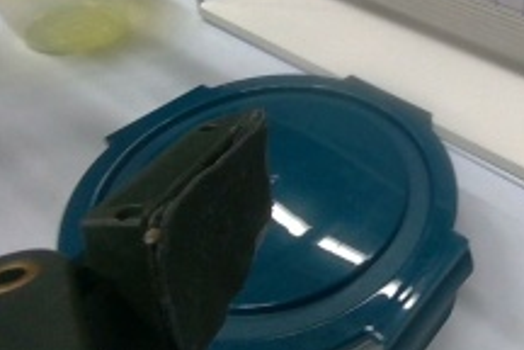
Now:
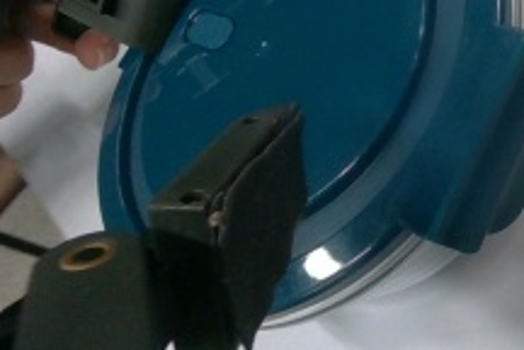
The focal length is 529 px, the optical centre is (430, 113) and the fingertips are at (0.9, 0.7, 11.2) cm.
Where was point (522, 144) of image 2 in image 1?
[443, 304]
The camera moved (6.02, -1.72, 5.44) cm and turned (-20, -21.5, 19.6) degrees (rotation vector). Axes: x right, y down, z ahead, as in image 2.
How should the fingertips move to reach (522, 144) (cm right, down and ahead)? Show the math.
Same point in image 1: (443, 304)
Lens distortion: small
Corrected for the turn = (443, 304) rotated by (20, 21.5, -19.6) degrees = (681, 71)
Disparity in x = 681 - 522 = 159 px
Pixels from centre = 681 - 430 = 251 px
Depth = (focal length * move right - pixels from centre * move ahead) / disparity = (529 * 6.02 - 251 * 5.44) / 159 = (3184.58 - 1365.44) / 159 = 1819.14 / 159 = 11.4 cm
Right of the camera = (x - centre x) * depth / focal length = (522 - 430) * 11.4 / 529 = 2.0 cm
Down from the camera = (y - centre y) * depth / focal length = (144 - 113) * 11.4 / 529 = 0.7 cm
From the fingertips = (right, down, depth) - fingertips = (2.0, 0.7, 11.4) - (0.9, 0.7, 11.2) = (1.1, 0.0, 0.2) cm
Between the fingers? yes
